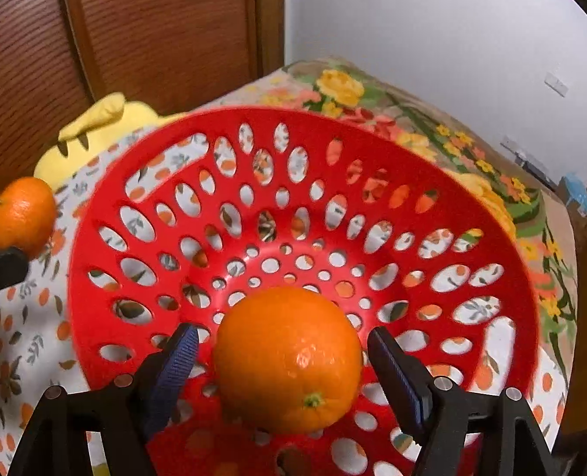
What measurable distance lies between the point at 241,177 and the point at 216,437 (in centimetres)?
17.4

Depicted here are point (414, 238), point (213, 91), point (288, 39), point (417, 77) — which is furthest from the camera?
point (288, 39)

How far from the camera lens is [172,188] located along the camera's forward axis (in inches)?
6.72

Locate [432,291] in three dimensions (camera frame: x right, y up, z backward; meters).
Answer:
(0.092, -0.034, -0.157)

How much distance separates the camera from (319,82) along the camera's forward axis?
37.96 inches

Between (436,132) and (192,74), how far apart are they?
3.084ft

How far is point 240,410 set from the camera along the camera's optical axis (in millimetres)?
97

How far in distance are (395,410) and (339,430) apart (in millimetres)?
58

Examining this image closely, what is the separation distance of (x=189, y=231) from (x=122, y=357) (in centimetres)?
11.5

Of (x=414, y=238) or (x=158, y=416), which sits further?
(x=414, y=238)

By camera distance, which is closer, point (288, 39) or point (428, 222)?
point (428, 222)

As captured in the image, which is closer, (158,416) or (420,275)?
(158,416)

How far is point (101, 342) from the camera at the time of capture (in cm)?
9.9

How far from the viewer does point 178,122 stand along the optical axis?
15.9 cm

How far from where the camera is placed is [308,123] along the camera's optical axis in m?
0.191

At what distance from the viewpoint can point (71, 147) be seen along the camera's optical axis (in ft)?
1.474

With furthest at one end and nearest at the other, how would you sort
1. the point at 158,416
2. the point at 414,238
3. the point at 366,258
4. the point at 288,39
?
the point at 288,39 > the point at 366,258 > the point at 414,238 > the point at 158,416

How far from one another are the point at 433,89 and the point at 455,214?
1.887 meters

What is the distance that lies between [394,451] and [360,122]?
952mm

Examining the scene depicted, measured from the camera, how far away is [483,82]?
1195 millimetres

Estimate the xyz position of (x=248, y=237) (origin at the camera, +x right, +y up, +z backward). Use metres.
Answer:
(-0.036, 0.001, -0.218)

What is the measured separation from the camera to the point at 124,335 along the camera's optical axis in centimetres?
11.5

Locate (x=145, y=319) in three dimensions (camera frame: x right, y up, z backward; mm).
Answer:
(-118, -64, -183)
